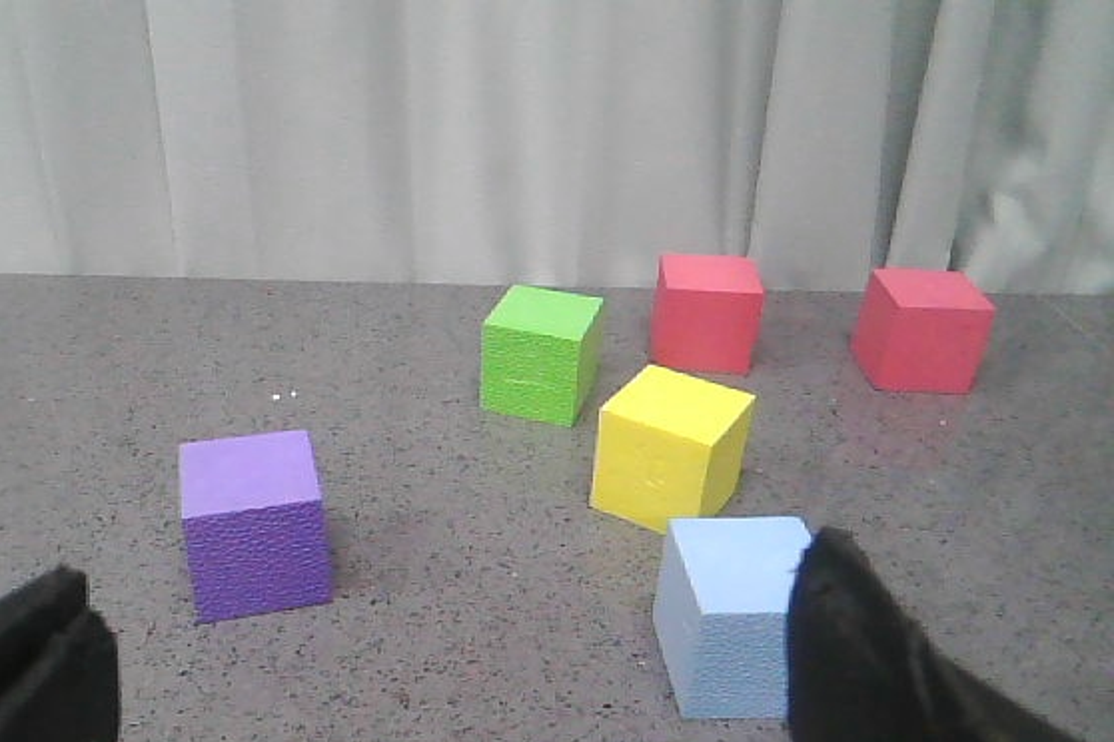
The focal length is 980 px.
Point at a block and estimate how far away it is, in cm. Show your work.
Location: (256, 533)
Edges: (241, 437), (267, 610)
Size in pixels = √((267 - 241)² + (610 - 437)²) = 175 px
Physical size ≈ 8.1 cm
Distance = focal length · physical size / size in pixels = 980 · 8.1 / 175 = 45.4 cm
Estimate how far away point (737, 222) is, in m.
0.750
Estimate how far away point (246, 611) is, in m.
0.445
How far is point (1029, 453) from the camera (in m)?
0.579
